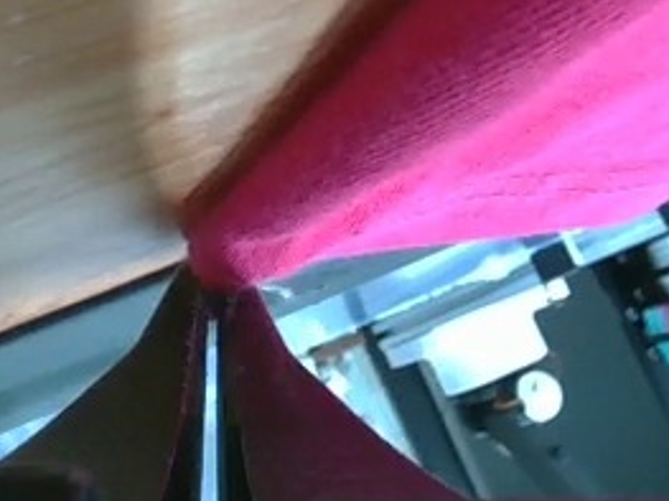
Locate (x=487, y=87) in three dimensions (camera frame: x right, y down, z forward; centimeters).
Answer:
(1.3, -1.4, 8.6)

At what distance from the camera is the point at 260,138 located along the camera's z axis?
0.345ft

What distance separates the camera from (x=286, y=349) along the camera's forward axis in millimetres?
109

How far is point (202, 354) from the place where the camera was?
0.108m

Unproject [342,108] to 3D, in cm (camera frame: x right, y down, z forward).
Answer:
(0.1, -1.4, 9.4)

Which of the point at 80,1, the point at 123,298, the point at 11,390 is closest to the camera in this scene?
the point at 80,1

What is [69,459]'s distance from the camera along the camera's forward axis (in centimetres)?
7.8

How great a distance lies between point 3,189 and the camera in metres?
0.083

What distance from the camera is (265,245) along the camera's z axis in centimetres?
11.8

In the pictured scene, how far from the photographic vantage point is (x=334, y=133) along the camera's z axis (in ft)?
0.316

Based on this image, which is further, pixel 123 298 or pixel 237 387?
pixel 123 298

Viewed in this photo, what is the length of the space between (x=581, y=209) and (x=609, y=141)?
0.032 metres

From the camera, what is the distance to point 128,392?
0.095 metres

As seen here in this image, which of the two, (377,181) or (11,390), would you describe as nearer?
(377,181)

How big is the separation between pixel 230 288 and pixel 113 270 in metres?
0.024

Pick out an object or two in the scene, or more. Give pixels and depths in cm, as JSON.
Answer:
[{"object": "pink cloth", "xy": [609, 16], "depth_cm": 7.9}]

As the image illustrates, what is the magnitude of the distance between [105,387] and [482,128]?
0.044 metres

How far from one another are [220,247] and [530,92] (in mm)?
47
